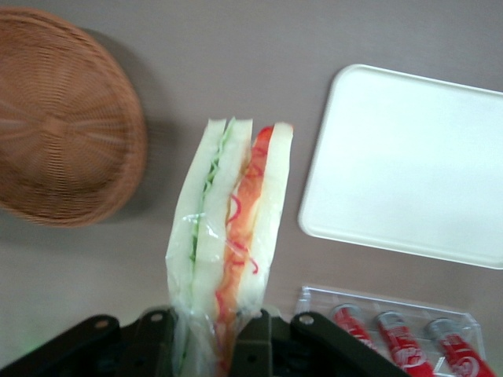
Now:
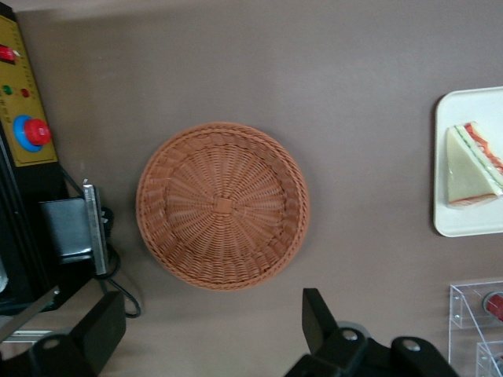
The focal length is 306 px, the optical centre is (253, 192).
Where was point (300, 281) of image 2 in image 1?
[139, 236]
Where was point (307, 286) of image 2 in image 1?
[146, 244]
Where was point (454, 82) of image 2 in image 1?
[363, 55]
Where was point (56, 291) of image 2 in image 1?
out of view
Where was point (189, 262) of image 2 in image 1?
[5, 181]
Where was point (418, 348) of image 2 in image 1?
on the gripper
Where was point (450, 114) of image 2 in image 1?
[348, 94]
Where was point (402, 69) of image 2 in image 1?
[304, 17]
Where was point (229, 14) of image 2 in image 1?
out of view
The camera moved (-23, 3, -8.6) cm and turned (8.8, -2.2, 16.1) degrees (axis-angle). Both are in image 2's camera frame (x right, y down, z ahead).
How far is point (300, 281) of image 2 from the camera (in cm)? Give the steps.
In image 1: (139, 236)
Lens distortion: small
With the camera's turn undone = (139, 236) rotated by (-8.8, 2.2, -16.1) degrees = (171, 314)
Shift in x = 171 - 300 = -129 px
Pixels from centre = 171 - 253 = -82 px
Depth = (focal length × move right - pixels from centre × move ahead) / shift = (306 × (-23) - (-82) × (-8.6)) / (-129) = (-7038 - 705.2) / (-129) = -7743.2 / (-129) = 60.0 cm
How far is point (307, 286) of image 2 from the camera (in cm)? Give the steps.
In image 1: (146, 244)
Lens distortion: small
With the camera's turn undone = (146, 244) rotated by (-8.8, 2.2, -16.1) degrees = (180, 320)
Shift in x = 180 - 307 = -127 px
Pixels from centre = 180 - 253 = -73 px
Depth = (focal length × move right - pixels from centre × move ahead) / shift = (306 × (-23) - (-73) × (-8.6)) / (-127) = (-7038 - 627.8) / (-127) = -7665.8 / (-127) = 60.4 cm
